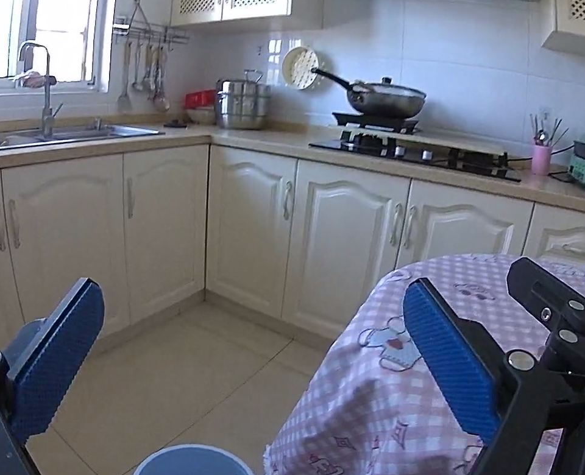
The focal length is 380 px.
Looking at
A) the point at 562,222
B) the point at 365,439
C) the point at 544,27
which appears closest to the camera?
the point at 365,439

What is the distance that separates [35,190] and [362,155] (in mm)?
1002

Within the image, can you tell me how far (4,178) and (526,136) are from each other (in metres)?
1.87

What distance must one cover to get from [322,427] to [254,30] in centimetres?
190.0

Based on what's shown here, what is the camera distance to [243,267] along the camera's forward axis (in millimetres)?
1546

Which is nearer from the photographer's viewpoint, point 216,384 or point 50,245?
point 50,245

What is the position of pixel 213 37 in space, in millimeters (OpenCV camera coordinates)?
(-445, -1151, 1929)

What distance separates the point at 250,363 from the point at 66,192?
34.85 inches

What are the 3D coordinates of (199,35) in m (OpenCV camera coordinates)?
(-0.520, -1.147, 1.889)

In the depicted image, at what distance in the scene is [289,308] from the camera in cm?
148.4

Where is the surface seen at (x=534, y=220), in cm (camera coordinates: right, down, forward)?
(72.6, -2.0, 96.5)

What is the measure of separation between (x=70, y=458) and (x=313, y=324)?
0.99 metres

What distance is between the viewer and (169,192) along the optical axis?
1.33 m

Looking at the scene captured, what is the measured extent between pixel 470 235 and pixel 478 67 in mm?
813

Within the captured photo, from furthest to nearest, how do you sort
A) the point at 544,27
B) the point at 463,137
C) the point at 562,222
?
the point at 463,137
the point at 544,27
the point at 562,222

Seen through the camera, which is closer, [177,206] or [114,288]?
[114,288]

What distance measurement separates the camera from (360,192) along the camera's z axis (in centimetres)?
121.6

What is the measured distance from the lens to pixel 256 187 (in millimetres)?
1408

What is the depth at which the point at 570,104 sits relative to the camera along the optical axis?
3.995 feet

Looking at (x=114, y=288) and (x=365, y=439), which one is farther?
(x=114, y=288)

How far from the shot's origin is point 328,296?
138.4 centimetres

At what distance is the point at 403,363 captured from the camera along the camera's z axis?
0.37 metres

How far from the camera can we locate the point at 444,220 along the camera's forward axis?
3.629 feet
